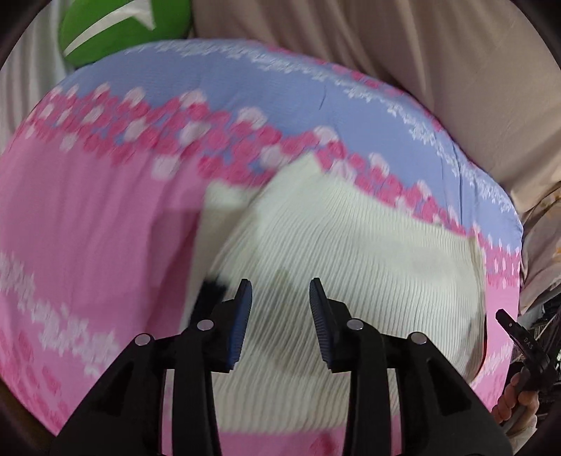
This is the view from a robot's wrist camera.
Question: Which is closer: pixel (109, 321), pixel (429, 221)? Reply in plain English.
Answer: Comparing how far pixel (109, 321) and pixel (429, 221) are from the camera, the nearer is pixel (109, 321).

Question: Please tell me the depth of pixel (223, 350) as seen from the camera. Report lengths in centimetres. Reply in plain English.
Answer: Along the camera's viewing axis, pixel (223, 350) is 6.8 cm out.

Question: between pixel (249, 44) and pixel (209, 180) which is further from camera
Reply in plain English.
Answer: Given pixel (249, 44) and pixel (209, 180), the farther one from the lens is pixel (249, 44).

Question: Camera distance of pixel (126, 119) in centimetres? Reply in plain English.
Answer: Seen from the camera, pixel (126, 119) lies at a depth of 21.5 cm.

